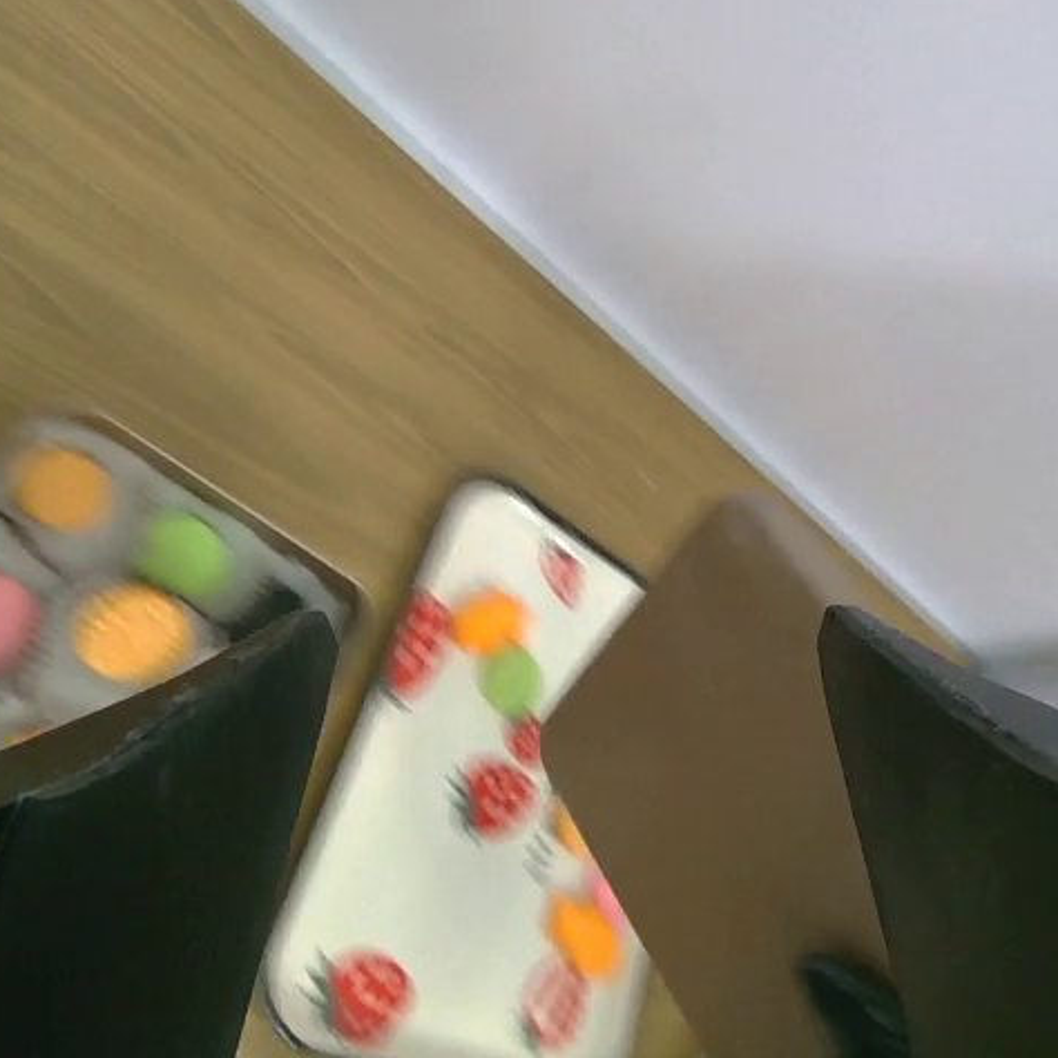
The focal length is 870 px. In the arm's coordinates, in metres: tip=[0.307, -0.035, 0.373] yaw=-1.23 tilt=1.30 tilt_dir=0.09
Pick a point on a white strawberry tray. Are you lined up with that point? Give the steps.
White strawberry tray: at (454, 925)
Going straight down, the gripper lands at: (76, 751)
Gap right in the picture ≈ 0.218 m
Gap up in the picture ≈ -0.091 m
Picture right, in the arm's axes = (cos(yaw), sin(yaw)) = (cos(-1.23), sin(-1.23)) = (0.334, -0.942)
Picture up, in the arm's axes = (-sin(yaw), cos(yaw)) = (0.942, 0.334)
Move = gap right × picture right + gap up × picture up = 0.218 × (0.334, -0.942) + (-0.091) × (0.942, 0.334) = (-0.013, -0.236) m
Target = tip + move = (0.307, -0.035) + (-0.013, -0.236) = (0.294, -0.271) m
Distance to move = √((-0.013)² + (-0.236)²) = 0.236 m
Lined up (within 0.02 m)? 0.236 ≥ 0.02, so no
